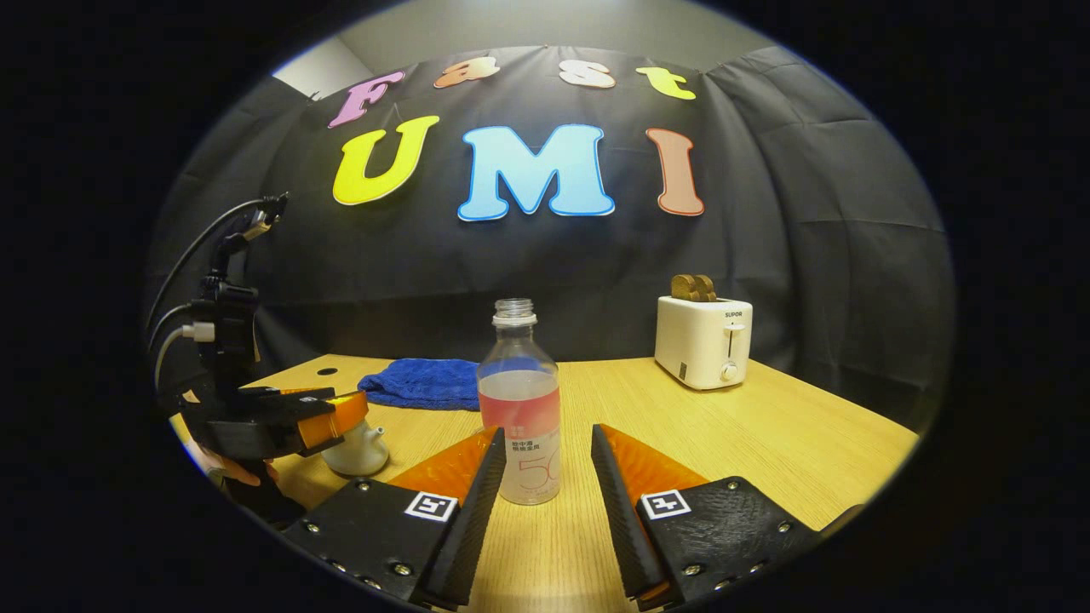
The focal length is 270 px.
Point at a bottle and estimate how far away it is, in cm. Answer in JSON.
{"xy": [516, 371], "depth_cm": 15.0}
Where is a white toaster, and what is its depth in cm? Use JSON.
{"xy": [705, 329], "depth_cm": 34.8}
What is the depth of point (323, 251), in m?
0.534
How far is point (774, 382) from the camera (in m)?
0.339
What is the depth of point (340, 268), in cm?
55.6
